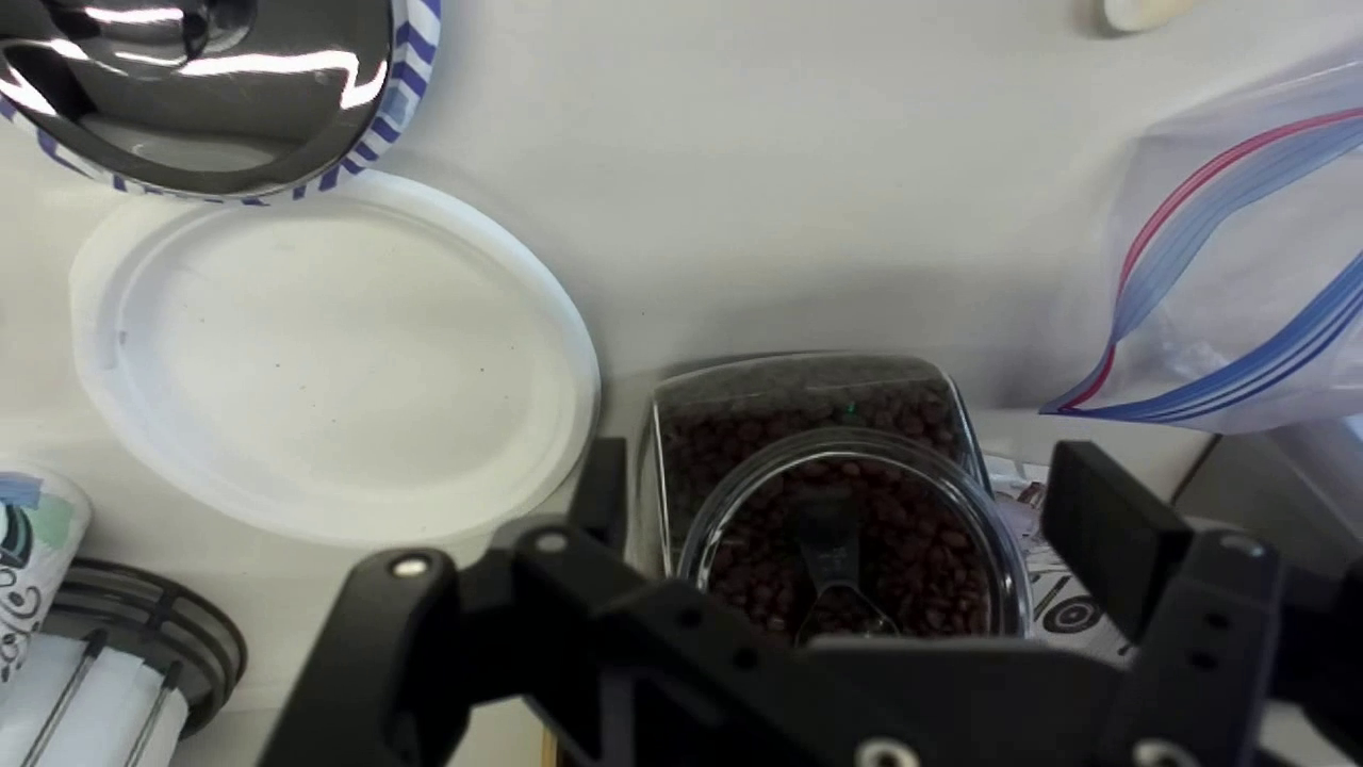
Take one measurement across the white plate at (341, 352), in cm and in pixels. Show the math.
Actual size ≈ 22.2 cm
Opposite edges: (92, 401), (588, 332)
Size in the image = √((588 - 92)² + (401 - 332)²) = 501 px
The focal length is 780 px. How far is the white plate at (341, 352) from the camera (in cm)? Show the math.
Distance = focal length · actual size / size in the image = 780 · 22.2 / 501 = 34.6 cm
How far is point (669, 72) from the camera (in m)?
0.303
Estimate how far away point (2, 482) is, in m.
0.377
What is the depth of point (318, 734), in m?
0.079
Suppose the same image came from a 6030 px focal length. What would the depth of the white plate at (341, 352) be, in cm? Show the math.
Distance = focal length · actual size / size in the image = 6030 · 22.2 / 501 = 267.2 cm
